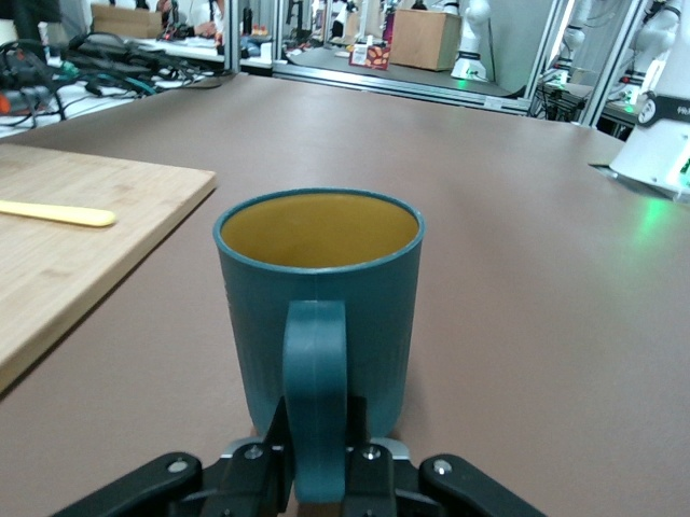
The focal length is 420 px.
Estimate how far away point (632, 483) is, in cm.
20.6
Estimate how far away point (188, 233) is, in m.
0.371
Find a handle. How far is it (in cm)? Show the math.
Pixel: (315, 347)
Endpoints: (286, 401), (346, 401)
Span in the image = 346 - 286 = 60 px
True span ≈ 1.8 cm
Distance from the camera = focal length * true span / span in the image = 420 * 1.8 / 60 = 12.6 cm
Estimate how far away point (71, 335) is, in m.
0.244
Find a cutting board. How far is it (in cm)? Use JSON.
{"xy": [58, 266], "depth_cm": 27.6}
